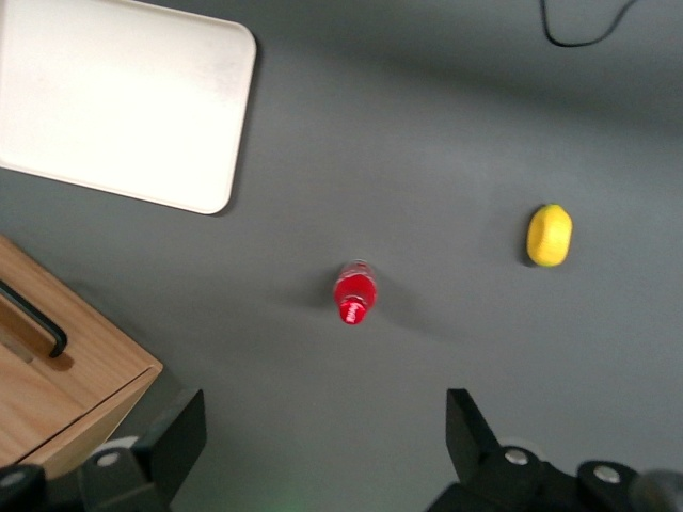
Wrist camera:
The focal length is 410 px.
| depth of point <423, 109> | 57.4 centimetres |
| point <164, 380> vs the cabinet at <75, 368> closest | the cabinet at <75, 368> |
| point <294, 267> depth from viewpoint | 61.8 centimetres |
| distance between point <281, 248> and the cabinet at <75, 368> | 31.1 centimetres |
